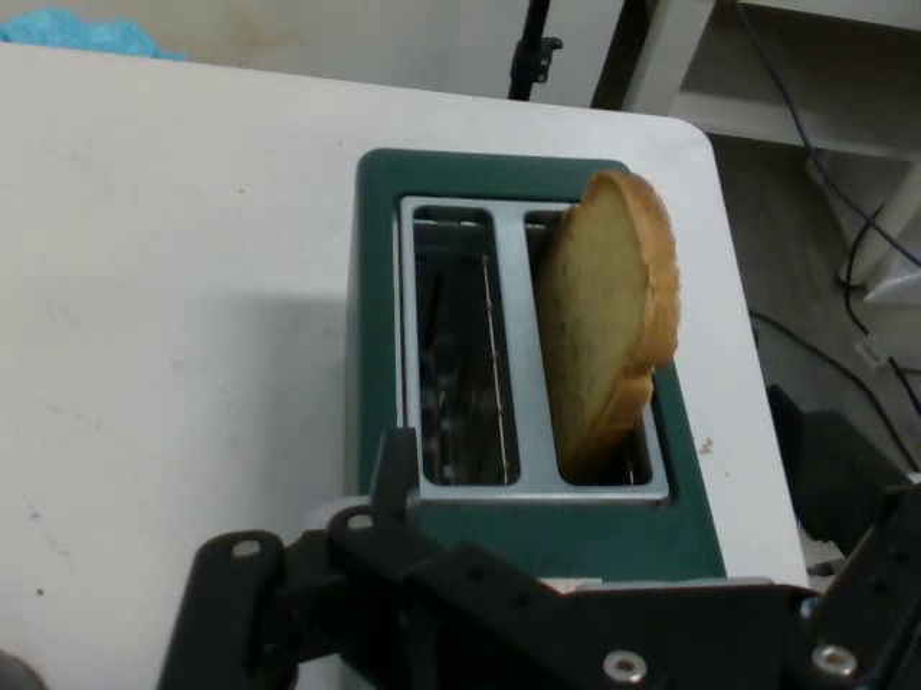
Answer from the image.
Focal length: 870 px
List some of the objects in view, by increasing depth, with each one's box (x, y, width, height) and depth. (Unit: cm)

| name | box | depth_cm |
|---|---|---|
| bread slice | [535, 171, 144, 311] | 34.4 |
| green toaster | [347, 150, 378, 432] | 45.1 |
| black metal stand | [508, 0, 55, 101] | 79.9 |
| blue cloth | [0, 9, 186, 51] | 95.1 |
| white shelf | [669, 9, 252, 149] | 142.8 |

